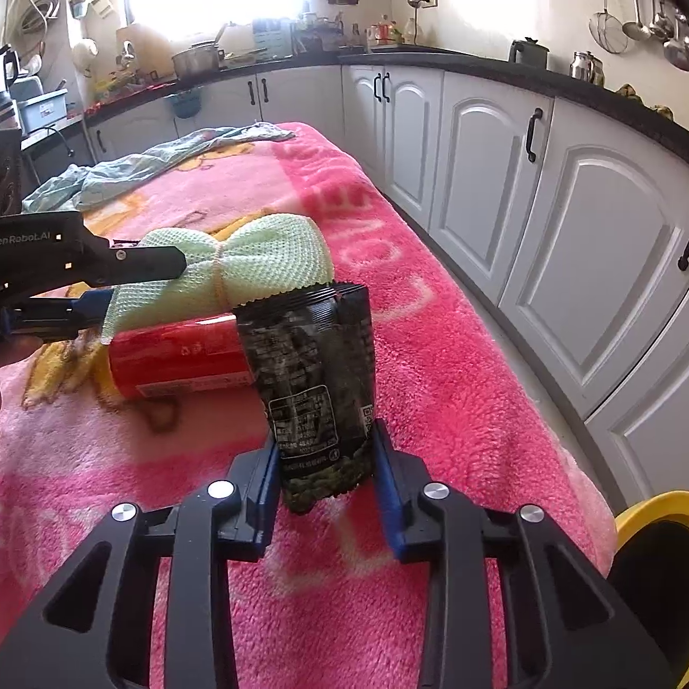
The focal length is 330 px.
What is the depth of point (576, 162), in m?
0.399
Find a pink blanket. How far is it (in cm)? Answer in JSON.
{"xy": [329, 613], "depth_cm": 8.5}
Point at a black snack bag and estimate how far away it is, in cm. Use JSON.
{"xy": [308, 345], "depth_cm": 9.7}
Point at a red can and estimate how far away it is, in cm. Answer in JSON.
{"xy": [191, 355], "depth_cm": 13.2}
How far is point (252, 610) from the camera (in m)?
0.086
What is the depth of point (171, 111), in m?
1.065
